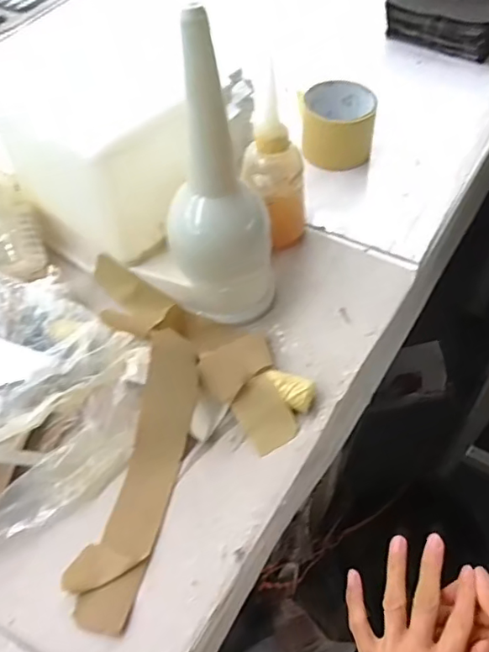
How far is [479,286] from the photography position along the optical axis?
1.351 metres

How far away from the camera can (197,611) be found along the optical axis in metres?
0.370

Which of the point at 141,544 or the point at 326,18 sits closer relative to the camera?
the point at 141,544

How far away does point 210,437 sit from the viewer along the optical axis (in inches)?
18.02

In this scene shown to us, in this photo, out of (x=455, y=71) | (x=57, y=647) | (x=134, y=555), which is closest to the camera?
(x=57, y=647)

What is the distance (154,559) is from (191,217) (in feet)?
0.883

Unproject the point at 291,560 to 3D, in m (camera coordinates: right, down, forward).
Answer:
(0.070, 0.347, 0.792)

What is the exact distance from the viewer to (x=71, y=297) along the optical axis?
540mm

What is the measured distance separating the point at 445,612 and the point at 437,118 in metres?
0.615

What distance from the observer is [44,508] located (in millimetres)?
424

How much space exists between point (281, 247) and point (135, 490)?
0.284 m

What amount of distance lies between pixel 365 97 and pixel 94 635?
1.957 ft

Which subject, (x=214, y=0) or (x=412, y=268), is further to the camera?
(x=214, y=0)

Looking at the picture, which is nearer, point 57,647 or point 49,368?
point 57,647

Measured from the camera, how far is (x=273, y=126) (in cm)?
51.5

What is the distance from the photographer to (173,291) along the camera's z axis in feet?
1.689

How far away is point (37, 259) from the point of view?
549 mm

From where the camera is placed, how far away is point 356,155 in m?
0.664

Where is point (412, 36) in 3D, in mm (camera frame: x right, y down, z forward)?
(239, -404, 815)

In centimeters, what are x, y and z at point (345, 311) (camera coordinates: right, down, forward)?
(9.7, -1.3, 53.2)

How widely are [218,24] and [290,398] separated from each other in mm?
706

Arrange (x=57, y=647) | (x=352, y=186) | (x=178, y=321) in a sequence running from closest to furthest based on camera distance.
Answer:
(x=57, y=647)
(x=178, y=321)
(x=352, y=186)

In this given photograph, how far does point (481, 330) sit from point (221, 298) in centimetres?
107.0
